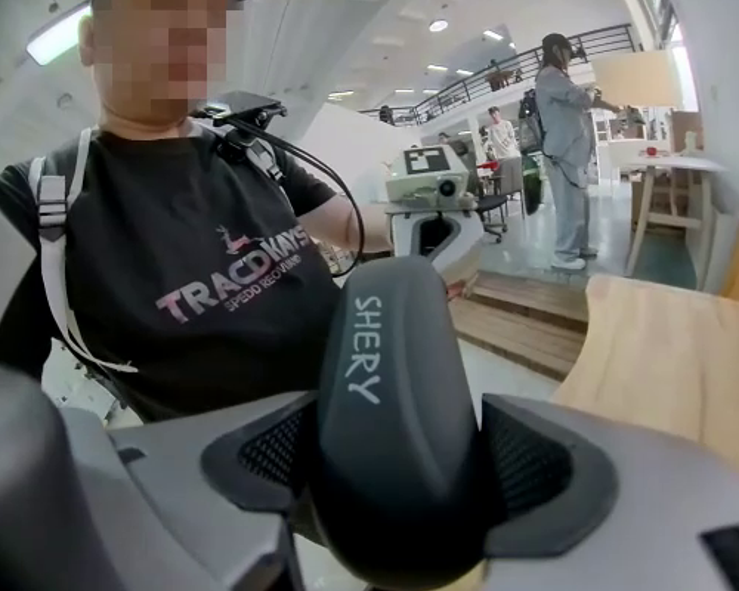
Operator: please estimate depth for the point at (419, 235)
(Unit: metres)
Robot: 0.2 m
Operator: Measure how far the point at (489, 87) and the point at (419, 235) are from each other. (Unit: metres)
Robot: 6.8 m
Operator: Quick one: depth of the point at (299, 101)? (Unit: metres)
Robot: 2.3 m
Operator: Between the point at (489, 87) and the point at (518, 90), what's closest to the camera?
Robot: the point at (518, 90)
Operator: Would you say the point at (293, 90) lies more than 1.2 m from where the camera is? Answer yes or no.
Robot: yes
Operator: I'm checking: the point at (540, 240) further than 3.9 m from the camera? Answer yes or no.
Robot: no
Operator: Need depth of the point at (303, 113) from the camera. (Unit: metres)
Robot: 2.5 m
